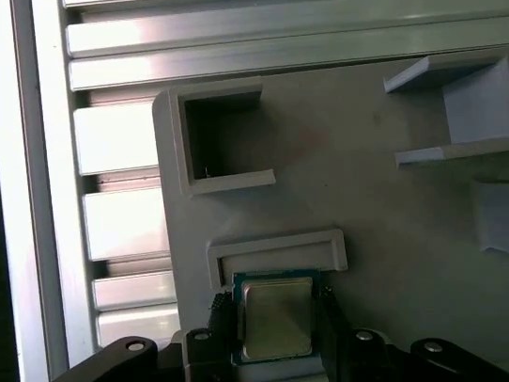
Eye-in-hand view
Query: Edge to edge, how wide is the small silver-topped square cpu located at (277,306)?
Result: I'd say 0.027 metres.
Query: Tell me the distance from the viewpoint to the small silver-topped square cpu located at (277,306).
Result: Roughly 0.143 metres.
